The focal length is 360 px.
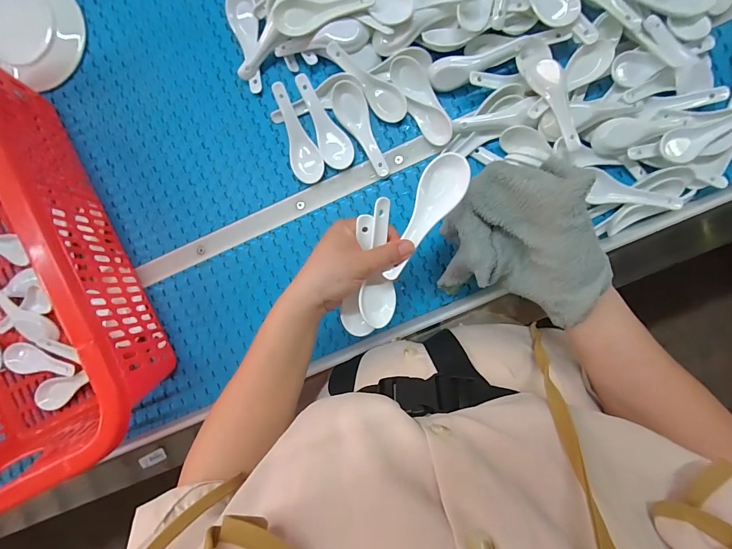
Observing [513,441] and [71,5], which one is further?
[71,5]

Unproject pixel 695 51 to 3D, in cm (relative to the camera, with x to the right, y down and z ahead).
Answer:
(39.5, -26.7, 43.6)

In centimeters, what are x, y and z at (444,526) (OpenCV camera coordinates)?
(3.7, 11.9, 17.1)

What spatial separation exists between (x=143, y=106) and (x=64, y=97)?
0.12 metres

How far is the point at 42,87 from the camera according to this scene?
510mm

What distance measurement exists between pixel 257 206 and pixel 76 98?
305mm

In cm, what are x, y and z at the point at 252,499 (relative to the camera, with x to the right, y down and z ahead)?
(-7.3, 14.3, 23.1)

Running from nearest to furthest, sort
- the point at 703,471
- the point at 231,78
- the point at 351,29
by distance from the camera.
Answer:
the point at 703,471
the point at 351,29
the point at 231,78

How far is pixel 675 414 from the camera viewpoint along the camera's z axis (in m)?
0.30

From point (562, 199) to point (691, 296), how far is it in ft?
4.19

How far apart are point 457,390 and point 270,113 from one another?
0.43m

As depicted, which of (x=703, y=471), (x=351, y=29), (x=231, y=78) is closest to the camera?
(x=703, y=471)

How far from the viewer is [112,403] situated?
33.9 centimetres

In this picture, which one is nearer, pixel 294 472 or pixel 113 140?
pixel 294 472

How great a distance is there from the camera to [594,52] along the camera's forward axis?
1.432 feet

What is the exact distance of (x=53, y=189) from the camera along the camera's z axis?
16.16 inches

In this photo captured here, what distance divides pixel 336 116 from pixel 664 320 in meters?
1.32

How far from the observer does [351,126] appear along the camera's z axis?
47.5 cm

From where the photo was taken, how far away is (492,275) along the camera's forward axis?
1.196 ft

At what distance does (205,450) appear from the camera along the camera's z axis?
1.036ft

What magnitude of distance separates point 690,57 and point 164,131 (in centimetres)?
67.7

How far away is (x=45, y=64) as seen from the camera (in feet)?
1.65

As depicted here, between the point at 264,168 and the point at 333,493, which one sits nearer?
the point at 333,493
